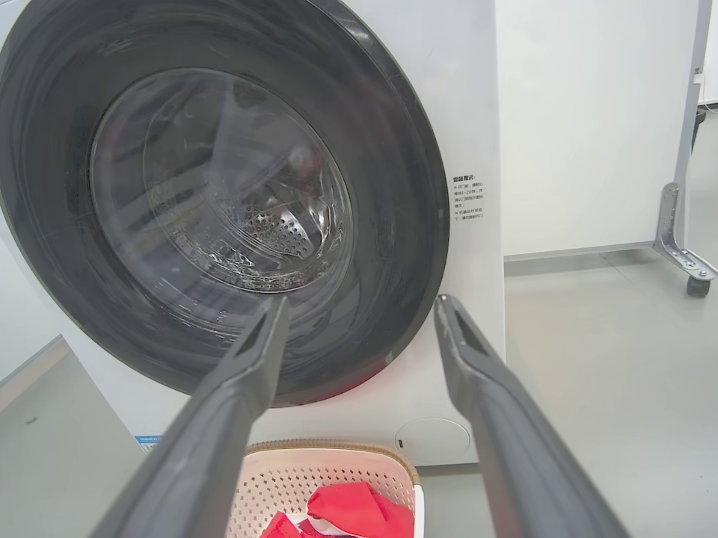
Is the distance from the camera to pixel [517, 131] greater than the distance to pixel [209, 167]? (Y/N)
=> Y
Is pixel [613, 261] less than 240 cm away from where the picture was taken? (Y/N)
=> Y
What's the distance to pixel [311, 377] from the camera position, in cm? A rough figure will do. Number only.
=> 47
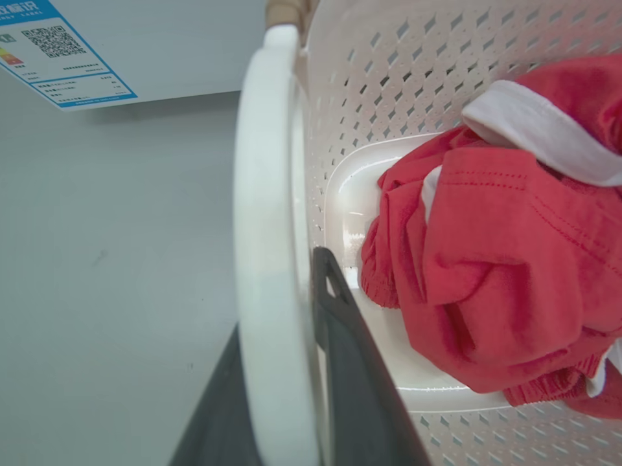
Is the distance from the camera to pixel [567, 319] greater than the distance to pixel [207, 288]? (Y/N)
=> N
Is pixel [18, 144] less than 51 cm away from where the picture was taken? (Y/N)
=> Y
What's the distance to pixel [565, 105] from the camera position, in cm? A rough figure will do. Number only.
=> 15
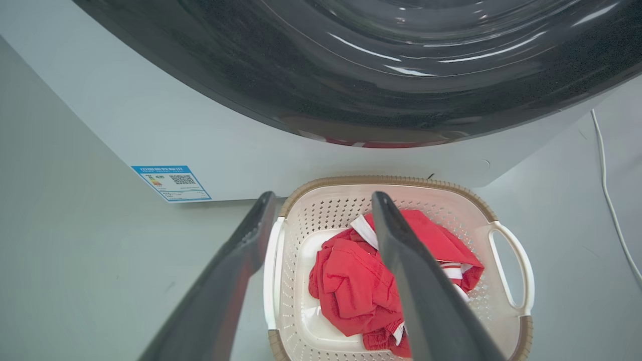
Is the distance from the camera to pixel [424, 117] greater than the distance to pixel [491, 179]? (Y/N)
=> N
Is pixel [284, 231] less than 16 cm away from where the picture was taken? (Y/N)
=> N
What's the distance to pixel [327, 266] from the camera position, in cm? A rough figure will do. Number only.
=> 35
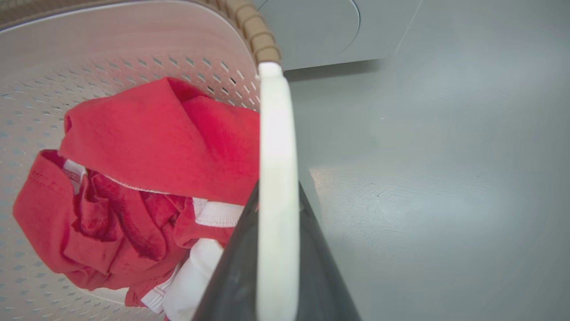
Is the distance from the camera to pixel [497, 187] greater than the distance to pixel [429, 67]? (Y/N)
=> N
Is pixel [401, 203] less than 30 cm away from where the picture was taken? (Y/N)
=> Y
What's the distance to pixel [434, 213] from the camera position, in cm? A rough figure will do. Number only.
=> 20
